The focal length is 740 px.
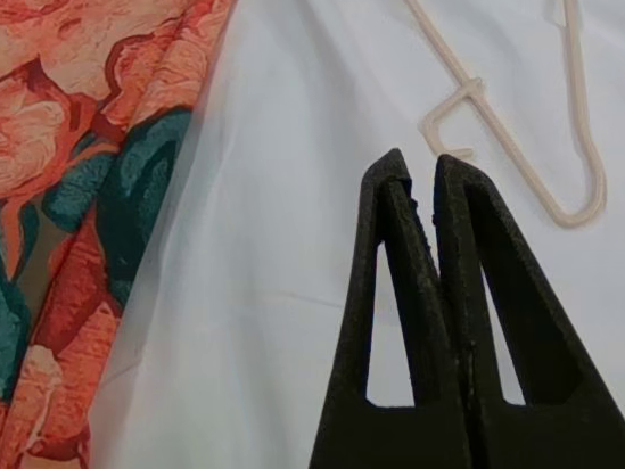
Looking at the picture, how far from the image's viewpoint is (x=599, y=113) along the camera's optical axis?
0.281 metres

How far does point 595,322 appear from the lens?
249 millimetres

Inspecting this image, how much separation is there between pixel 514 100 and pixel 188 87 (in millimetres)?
128

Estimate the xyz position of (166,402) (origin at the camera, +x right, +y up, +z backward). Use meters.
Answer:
(-0.048, -0.056, -0.253)

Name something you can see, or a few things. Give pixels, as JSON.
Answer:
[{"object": "hanger", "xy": [570, 79]}]

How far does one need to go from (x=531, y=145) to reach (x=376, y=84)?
0.215ft

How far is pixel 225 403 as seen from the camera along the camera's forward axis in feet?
0.822

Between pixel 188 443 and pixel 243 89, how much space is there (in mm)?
137

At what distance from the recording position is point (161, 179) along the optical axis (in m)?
0.274

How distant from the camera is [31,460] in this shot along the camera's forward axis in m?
0.244

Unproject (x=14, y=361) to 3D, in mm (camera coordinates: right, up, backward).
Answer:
(-98, -42, -253)

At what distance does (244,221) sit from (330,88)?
66 millimetres

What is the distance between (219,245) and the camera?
0.890ft

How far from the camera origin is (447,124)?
0.283 m

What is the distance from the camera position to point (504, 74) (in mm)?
290
